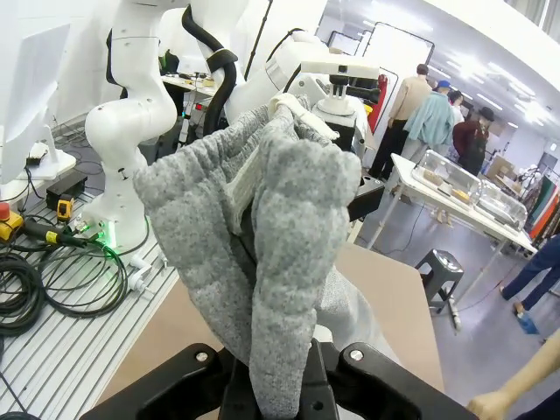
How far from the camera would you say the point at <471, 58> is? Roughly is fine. about 406 cm
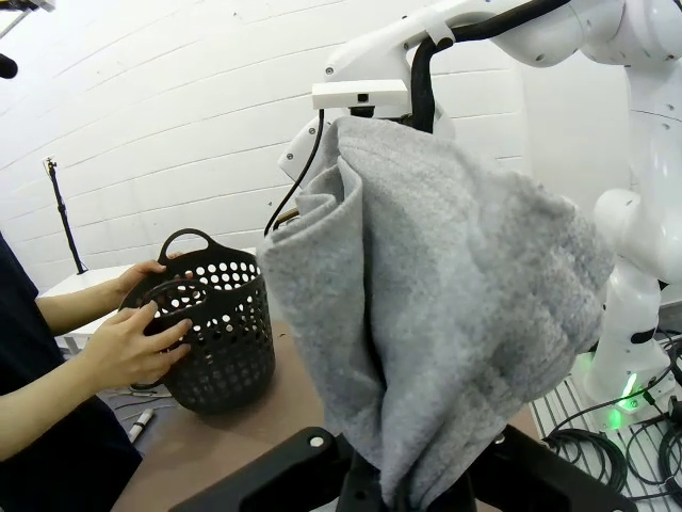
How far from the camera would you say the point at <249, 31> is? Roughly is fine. about 147 cm
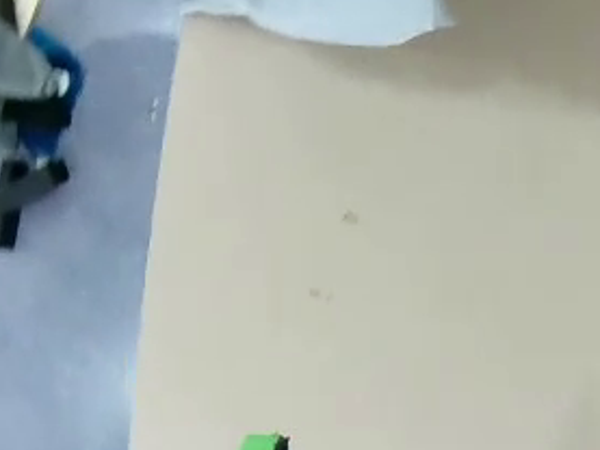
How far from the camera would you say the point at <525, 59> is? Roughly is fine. about 42 cm
